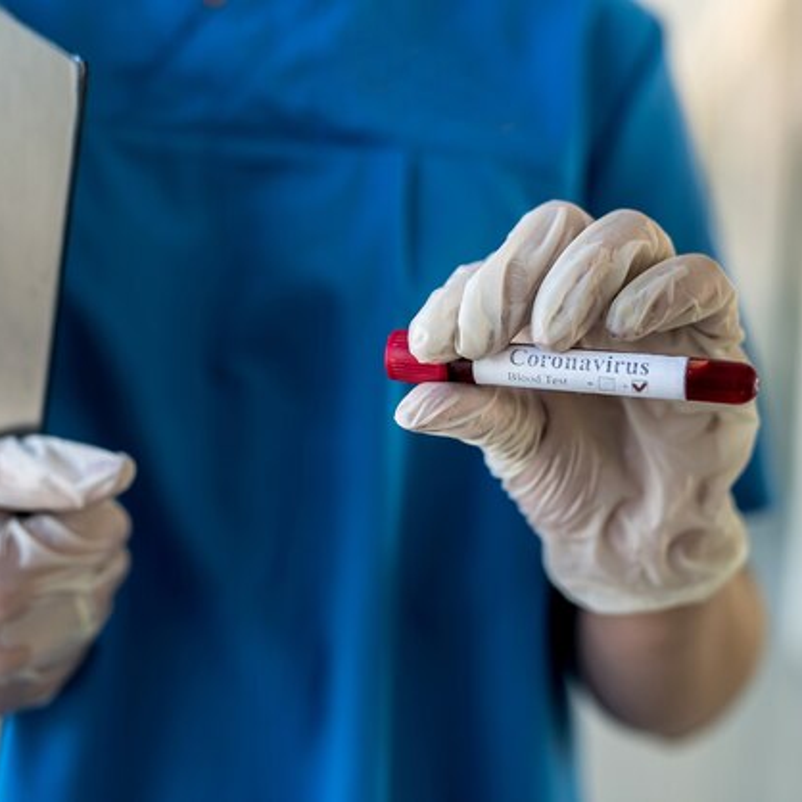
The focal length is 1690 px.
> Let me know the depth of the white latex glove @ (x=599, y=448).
About 57.0 centimeters
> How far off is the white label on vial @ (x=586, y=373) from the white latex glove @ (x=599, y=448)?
About 9.9 centimeters
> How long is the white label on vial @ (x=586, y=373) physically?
About 6.0 centimeters
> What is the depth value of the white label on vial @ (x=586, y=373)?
About 47.5 centimeters
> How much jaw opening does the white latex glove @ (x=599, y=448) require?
About 11.3 centimeters
